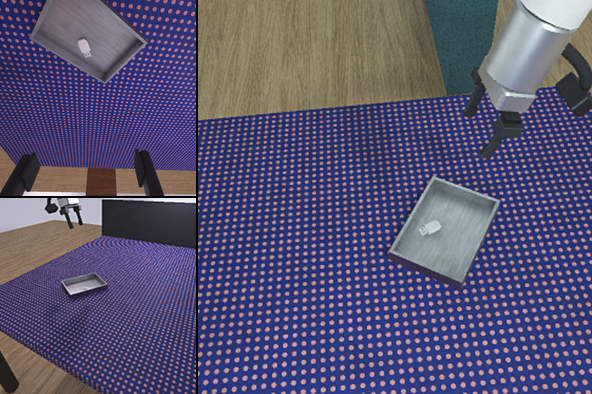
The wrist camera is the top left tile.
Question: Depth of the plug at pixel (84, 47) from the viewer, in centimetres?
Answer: 28.8 cm

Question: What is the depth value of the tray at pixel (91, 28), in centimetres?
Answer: 27.0 cm

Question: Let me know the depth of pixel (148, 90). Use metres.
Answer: 0.372 m

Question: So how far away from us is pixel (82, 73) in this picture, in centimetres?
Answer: 34.5 cm

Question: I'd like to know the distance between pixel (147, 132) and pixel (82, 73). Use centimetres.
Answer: 30.8 cm

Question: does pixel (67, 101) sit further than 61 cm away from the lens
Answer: no

